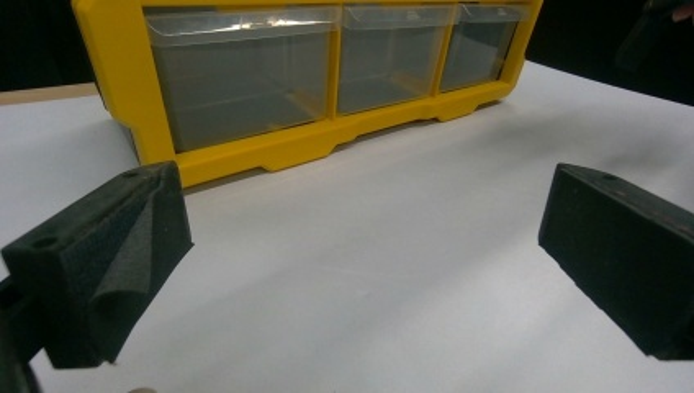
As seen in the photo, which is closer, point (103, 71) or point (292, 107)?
point (103, 71)

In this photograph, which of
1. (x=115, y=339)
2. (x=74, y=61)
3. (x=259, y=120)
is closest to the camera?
(x=115, y=339)

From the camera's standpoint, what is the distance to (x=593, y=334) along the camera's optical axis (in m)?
0.17

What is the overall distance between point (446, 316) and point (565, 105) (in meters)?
0.38

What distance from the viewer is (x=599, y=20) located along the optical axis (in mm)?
844

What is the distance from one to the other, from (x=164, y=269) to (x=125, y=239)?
0.02 m

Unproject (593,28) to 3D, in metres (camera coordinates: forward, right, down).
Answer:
(0.856, 0.598, -0.409)

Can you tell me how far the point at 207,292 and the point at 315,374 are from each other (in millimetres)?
66

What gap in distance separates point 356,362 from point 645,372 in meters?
0.13

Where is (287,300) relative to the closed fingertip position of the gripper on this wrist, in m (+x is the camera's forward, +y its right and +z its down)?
(0.063, -0.034, 0.055)

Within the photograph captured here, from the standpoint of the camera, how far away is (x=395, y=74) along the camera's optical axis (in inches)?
11.71

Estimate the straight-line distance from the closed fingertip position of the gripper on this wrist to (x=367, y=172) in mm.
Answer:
164

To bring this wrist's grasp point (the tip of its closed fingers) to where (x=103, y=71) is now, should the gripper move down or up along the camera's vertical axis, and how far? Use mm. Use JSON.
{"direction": "up", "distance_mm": 55}

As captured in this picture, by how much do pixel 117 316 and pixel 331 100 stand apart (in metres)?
0.22

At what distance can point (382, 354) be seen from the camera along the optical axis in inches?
6.03

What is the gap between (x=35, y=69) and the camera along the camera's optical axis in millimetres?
1079

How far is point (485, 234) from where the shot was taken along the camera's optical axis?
224 mm

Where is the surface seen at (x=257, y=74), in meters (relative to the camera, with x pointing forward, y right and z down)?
(0.222, -0.056, -0.076)

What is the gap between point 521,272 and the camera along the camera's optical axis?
200 mm

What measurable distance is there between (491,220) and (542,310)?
2.81 inches

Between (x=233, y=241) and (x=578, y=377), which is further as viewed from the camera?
(x=233, y=241)

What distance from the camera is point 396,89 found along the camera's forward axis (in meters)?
0.31

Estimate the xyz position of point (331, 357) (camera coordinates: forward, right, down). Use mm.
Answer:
(150, -7, 68)

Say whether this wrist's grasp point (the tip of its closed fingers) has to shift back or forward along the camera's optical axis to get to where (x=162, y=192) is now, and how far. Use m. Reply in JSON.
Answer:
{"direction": "back", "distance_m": 0.027}

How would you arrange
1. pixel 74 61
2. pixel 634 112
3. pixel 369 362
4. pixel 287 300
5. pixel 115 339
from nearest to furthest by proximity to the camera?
pixel 115 339 < pixel 369 362 < pixel 287 300 < pixel 634 112 < pixel 74 61

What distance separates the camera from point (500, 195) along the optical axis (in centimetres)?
26.2

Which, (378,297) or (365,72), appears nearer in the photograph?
(378,297)
